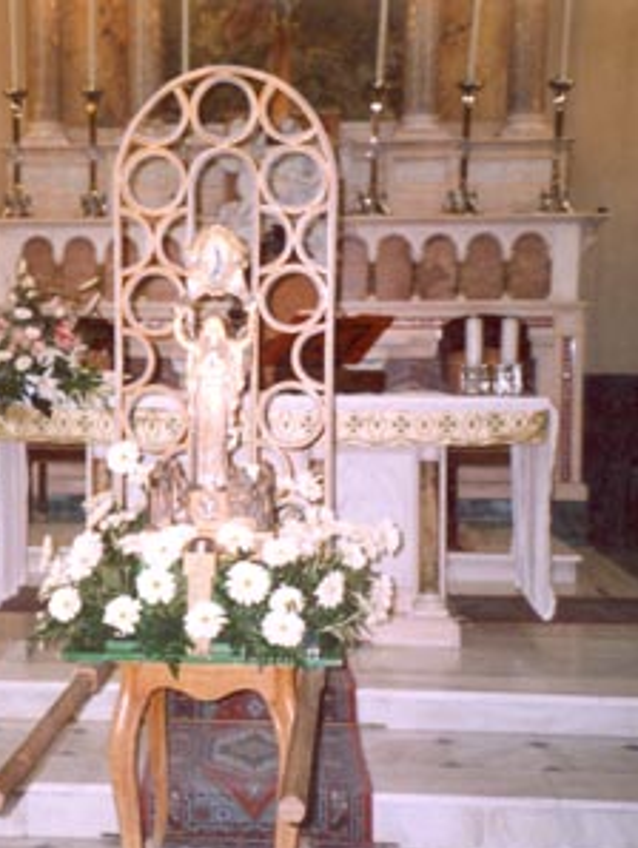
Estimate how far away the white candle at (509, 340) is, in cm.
605.9
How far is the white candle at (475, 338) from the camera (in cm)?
596.5
